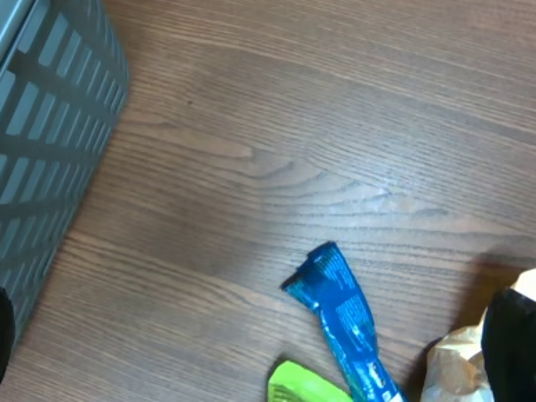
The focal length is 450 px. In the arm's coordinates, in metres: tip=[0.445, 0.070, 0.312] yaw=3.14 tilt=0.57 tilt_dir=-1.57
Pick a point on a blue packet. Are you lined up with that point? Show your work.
Blue packet: pixel (323, 285)
Where the gripper would land: (237, 233)
Offset right in the image ≈ 0.073 m
Offset up in the image ≈ -0.041 m
Image right, in the arm's axes = (cos(yaw), sin(yaw)) = (cos(3.14), sin(3.14)) = (-1.000, 0.002)
Image up, in the arm's axes = (-sin(yaw), cos(yaw)) = (-0.002, -1.000)
Move = offset right × image right + offset up × image up = 0.073 × (-1.000, 0.002) + (-0.041) × (-0.002, -1.000) = (-0.073, 0.041) m
Target = tip + move = (0.445, 0.070) + (-0.073, 0.041) = (0.372, 0.111) m
Distance to move = √((-0.073)² + 0.041²) = 0.084 m
Lined up (within 0.02 m)? 0.084 ≥ 0.02, so no
